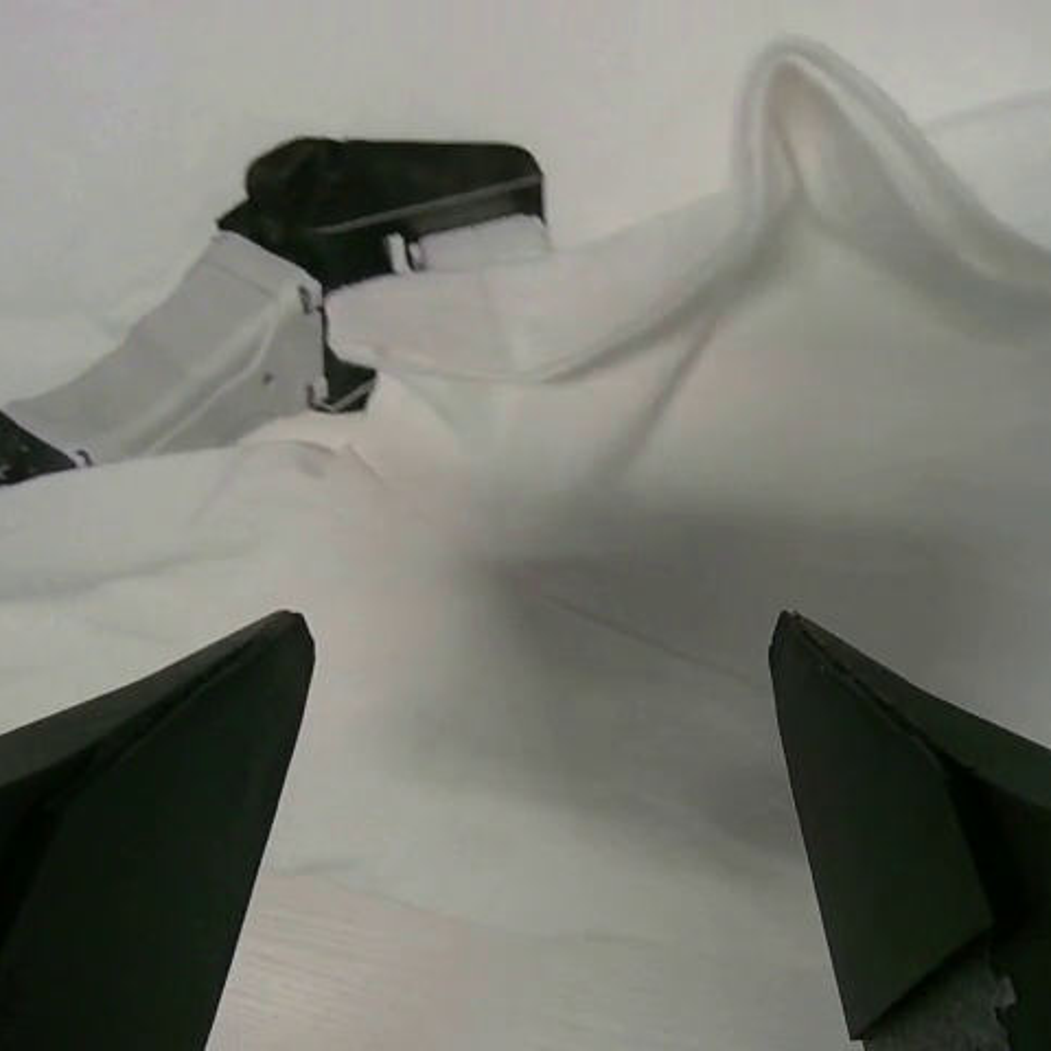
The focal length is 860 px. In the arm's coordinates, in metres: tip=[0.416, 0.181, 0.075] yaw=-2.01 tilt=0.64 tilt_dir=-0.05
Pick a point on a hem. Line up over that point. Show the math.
Hem: pixel (839, 132)
Spot straight below the gripper: (616, 541)
Gap right in the picture ≈ 0.043 m
Gap up in the picture ≈ 0.087 m
Picture right, in the arm's axes = (cos(yaw), sin(yaw)) = (cos(-2.01), sin(-2.01)) = (-0.425, -0.905)
Picture up, in the arm's axes = (-sin(yaw), cos(yaw)) = (0.905, -0.425)
Move = gap right × picture right + gap up × picture up = 0.043 × (-0.425, -0.905) + 0.087 × (0.905, -0.425) = (0.060, -0.076) m
Goal = tip + move = (0.416, 0.181) + (0.060, -0.076) = (0.476, 0.105) m
Distance to move = √(0.060² + (-0.076)²) = 0.097 m
Lined up to begin with (within 0.02 m)? 0.097 ≥ 0.02, so no
